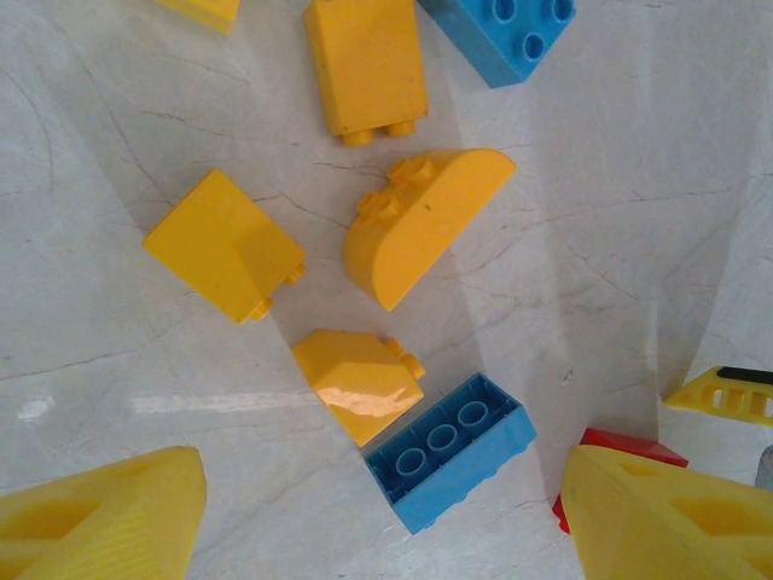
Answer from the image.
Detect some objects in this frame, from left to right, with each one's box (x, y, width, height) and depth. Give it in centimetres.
yellow toy brick: [143, 170, 161, 154], 14.2 cm
yellow toy brick: [292, 330, 133, 116], 15.5 cm
yellow toy brick: [303, 0, 125, 146], 14.5 cm
yellow toy brick: [344, 150, 172, 161], 14.5 cm
blue toy brick: [366, 373, 170, 161], 19.5 cm
blue toy brick: [419, 0, 157, 88], 15.4 cm
yellow toy brick: [666, 366, 107, 61], 23.5 cm

